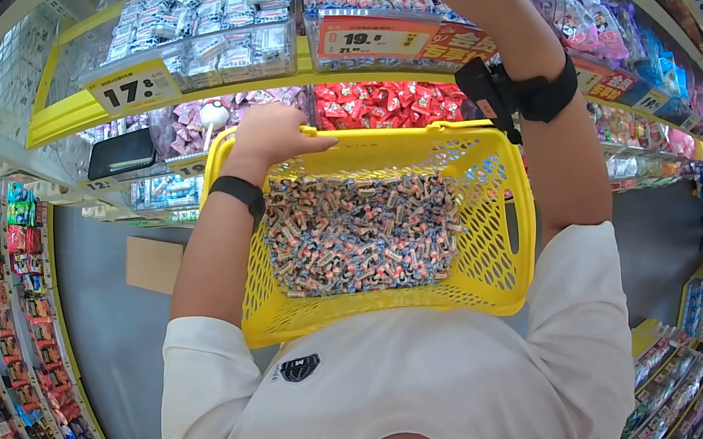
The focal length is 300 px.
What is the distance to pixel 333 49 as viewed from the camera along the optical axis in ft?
0.764

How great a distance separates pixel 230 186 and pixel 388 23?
0.241 m

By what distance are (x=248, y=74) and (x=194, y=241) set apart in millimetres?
185

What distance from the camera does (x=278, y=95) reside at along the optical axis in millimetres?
428

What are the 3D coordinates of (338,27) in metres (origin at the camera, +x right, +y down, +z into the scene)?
(-0.009, -0.152, 0.198)

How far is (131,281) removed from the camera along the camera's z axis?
1.230m

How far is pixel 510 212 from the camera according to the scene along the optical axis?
453 mm

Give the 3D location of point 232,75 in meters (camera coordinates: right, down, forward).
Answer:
(-0.121, -0.148, 0.259)

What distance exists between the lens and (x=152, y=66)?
189 millimetres

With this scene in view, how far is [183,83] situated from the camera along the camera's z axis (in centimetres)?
25.1

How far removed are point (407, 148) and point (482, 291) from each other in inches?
11.57

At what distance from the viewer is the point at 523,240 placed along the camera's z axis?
1.386ft

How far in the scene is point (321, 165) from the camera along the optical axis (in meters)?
0.482

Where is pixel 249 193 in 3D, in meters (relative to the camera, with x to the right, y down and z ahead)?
(-0.117, -0.029, 0.325)

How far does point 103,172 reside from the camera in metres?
0.476
